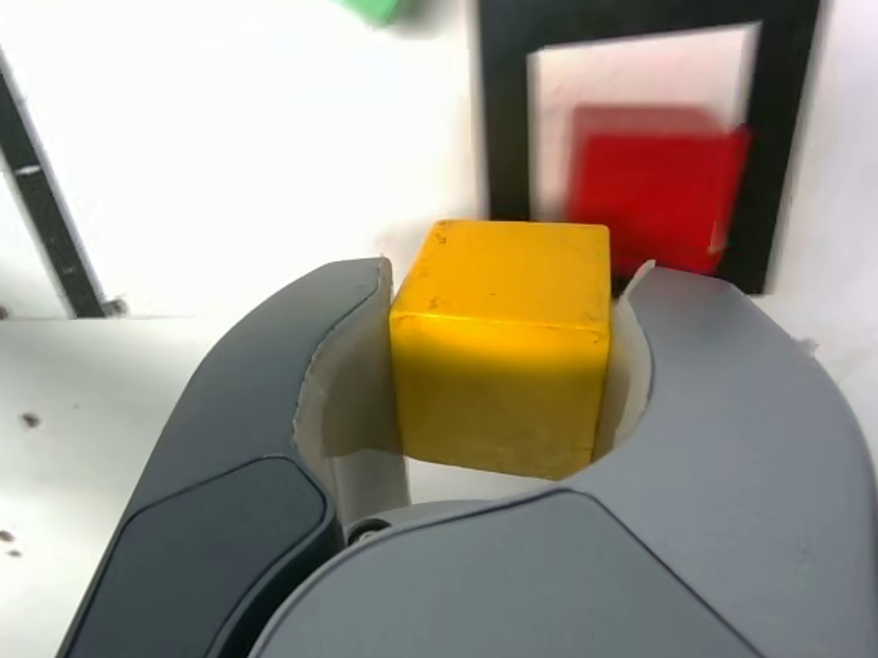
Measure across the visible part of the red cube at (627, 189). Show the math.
True size ~ 4.2 cm
Edges: (569, 185), (734, 197)
Size in pixels = sqrt((734 - 569)**2 + (197 - 185)**2) = 165 px
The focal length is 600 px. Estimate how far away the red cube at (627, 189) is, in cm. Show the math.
Distance = focal length * true size / size in pixels = 600 * 4.2 / 165 = 15.3 cm
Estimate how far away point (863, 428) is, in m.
0.229
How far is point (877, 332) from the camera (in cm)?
21.0
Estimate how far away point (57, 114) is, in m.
0.224
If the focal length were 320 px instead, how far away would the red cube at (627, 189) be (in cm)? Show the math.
Distance = focal length * true size / size in pixels = 320 * 4.2 / 165 = 8.1 cm
